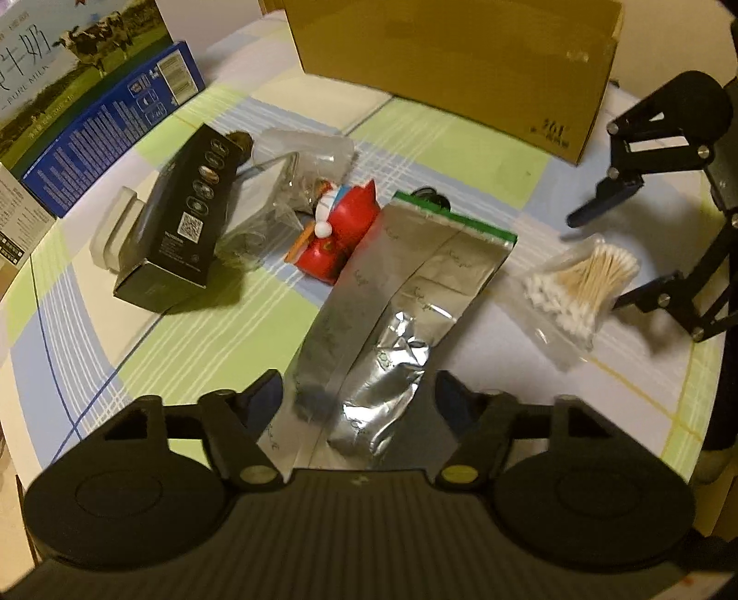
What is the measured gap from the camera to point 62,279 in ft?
0.906

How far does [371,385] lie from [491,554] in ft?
0.337

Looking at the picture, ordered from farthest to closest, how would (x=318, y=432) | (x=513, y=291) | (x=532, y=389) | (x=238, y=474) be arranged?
(x=513, y=291), (x=532, y=389), (x=318, y=432), (x=238, y=474)

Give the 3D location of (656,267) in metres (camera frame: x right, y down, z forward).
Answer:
(0.232, -0.020, 0.195)

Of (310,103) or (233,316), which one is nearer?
(233,316)

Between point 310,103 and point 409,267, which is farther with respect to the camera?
point 310,103

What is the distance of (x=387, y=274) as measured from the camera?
164mm

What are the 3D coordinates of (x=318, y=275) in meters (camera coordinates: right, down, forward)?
(-0.026, -0.011, 0.214)

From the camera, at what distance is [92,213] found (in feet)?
1.033

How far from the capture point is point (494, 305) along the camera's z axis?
0.205 meters

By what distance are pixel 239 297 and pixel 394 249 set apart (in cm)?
12.4

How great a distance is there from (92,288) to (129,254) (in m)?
0.123

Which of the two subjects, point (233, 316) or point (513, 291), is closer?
point (513, 291)

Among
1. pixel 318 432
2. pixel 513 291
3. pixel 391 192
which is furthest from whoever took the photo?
pixel 391 192

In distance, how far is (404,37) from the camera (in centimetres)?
24.5

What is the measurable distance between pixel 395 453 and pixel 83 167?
1.557ft

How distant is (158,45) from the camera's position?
30.2 centimetres

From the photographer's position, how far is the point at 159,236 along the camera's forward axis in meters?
0.177

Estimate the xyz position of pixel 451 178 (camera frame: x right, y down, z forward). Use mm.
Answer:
(73, -92, 259)

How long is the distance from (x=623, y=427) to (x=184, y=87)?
1.928ft

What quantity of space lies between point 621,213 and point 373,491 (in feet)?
0.951

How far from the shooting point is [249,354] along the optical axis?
8.48 inches

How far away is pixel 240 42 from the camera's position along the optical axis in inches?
18.69
